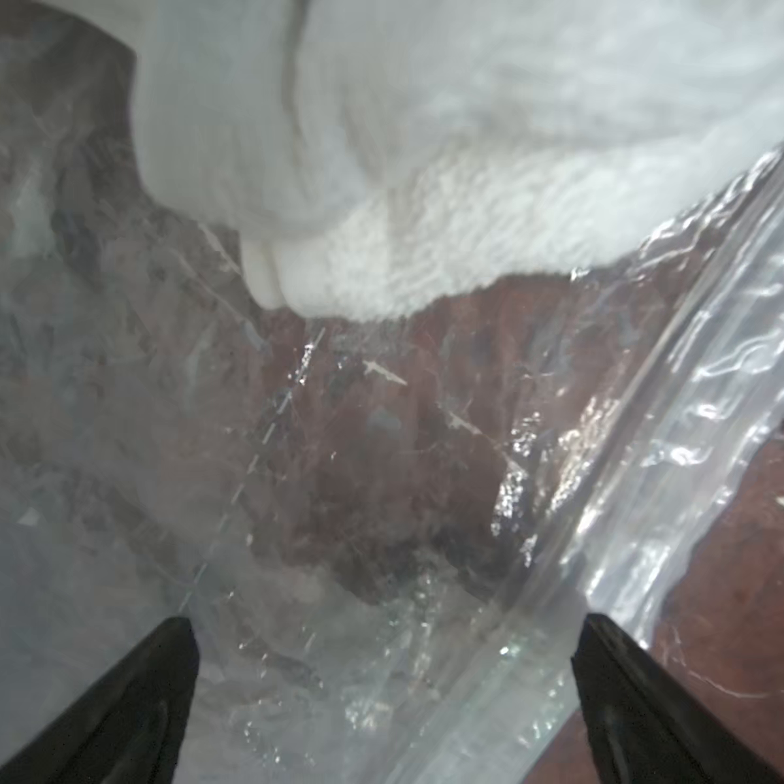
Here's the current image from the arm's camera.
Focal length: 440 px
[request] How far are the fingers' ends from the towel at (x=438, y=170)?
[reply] about 8.6 cm
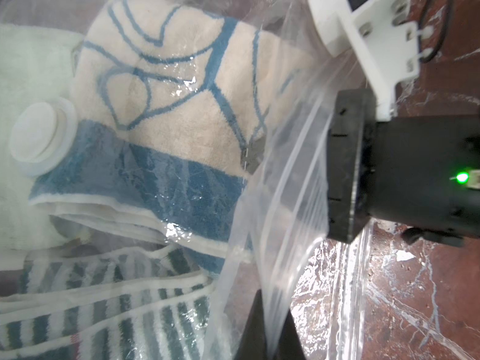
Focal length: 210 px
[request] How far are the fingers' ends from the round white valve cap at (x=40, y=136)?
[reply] about 18.1 cm
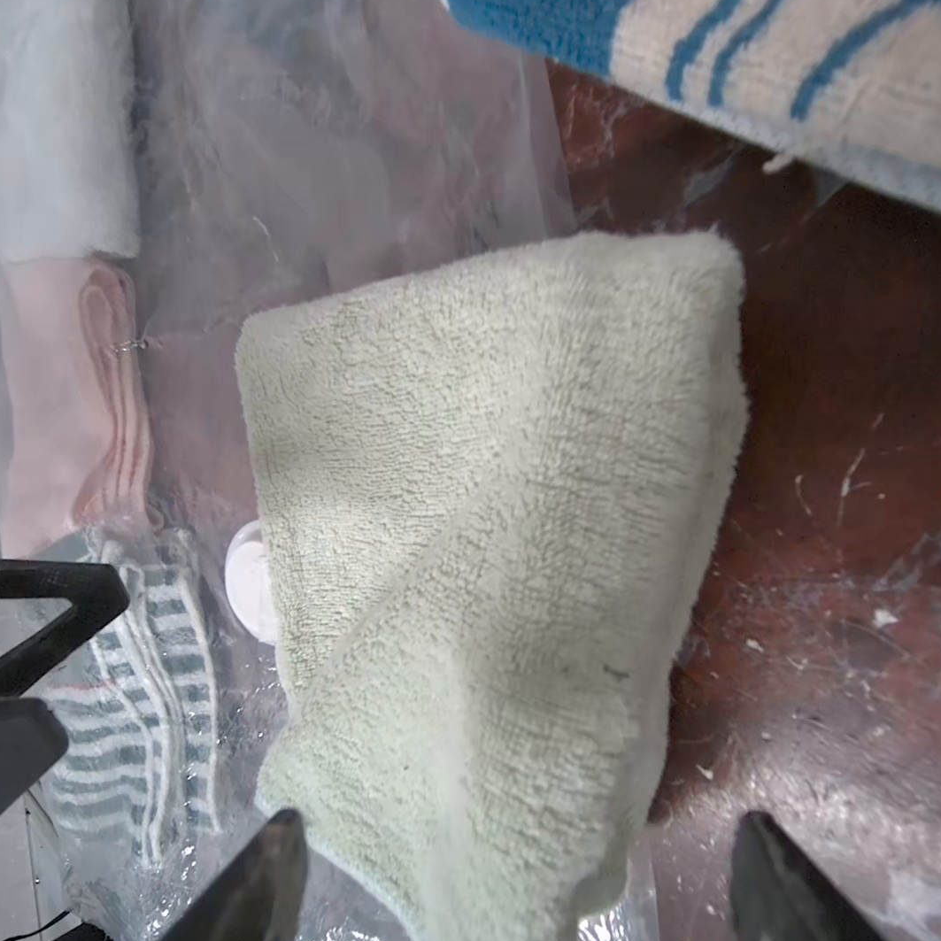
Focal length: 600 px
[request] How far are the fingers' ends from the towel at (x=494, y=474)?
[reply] about 7.6 cm
